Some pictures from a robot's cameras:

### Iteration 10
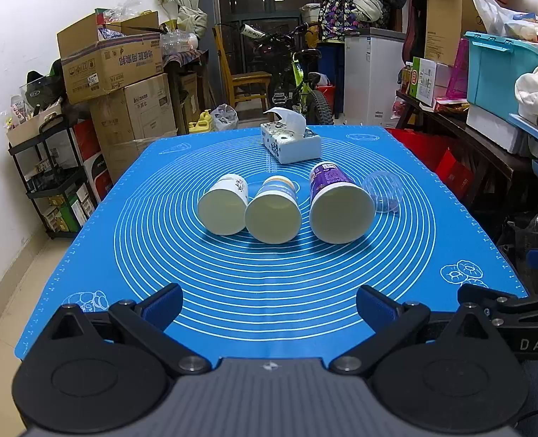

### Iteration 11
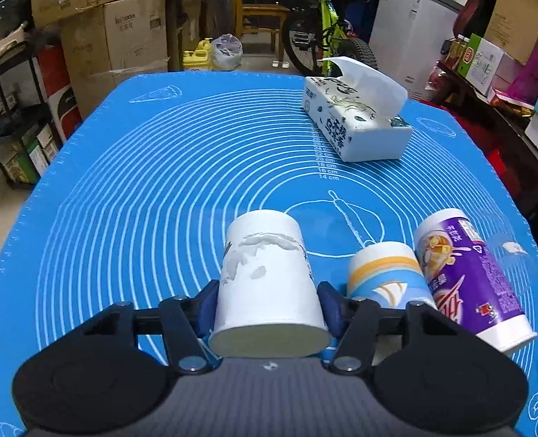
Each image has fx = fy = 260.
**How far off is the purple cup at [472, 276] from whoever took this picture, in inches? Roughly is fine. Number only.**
5

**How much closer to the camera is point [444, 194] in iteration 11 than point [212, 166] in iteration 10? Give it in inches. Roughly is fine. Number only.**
10

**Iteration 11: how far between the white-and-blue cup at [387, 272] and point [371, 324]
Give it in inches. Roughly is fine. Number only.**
3

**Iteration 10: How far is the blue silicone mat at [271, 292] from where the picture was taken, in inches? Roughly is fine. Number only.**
11

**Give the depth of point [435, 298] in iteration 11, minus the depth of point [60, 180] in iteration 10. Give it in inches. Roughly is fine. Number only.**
-30

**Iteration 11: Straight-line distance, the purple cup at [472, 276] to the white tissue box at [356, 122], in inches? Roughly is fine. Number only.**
7

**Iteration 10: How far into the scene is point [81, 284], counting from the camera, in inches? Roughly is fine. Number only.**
11

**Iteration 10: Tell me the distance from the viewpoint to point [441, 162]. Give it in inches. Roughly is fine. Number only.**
34

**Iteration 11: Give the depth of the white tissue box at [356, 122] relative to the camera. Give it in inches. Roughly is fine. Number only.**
10

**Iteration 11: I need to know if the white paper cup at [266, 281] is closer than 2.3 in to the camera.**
No.

